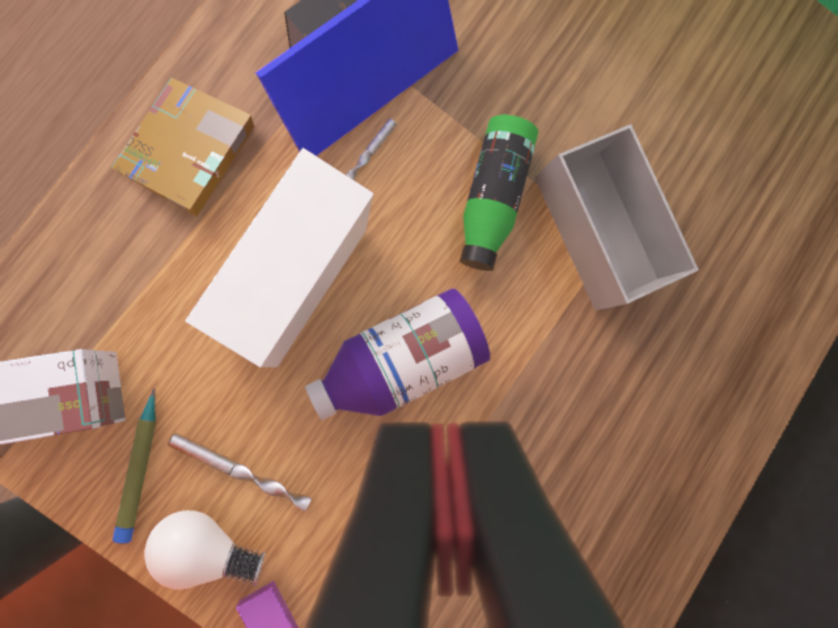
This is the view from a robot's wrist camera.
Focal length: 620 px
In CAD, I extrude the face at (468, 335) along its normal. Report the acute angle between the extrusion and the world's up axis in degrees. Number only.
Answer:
10
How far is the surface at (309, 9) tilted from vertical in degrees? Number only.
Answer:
90
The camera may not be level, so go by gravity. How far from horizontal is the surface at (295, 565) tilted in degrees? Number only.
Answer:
0
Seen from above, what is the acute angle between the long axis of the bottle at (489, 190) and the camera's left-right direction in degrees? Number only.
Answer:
74
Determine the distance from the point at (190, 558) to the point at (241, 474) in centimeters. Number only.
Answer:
7
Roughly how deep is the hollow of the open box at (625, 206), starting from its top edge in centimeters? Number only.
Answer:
6
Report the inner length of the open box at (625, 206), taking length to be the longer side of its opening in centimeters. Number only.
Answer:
13
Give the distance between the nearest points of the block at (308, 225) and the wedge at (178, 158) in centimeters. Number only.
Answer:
7
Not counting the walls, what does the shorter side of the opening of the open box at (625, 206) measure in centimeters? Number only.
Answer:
6
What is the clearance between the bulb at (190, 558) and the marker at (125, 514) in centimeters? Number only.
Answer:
2
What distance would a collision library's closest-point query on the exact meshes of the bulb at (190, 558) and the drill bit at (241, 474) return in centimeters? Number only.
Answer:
3
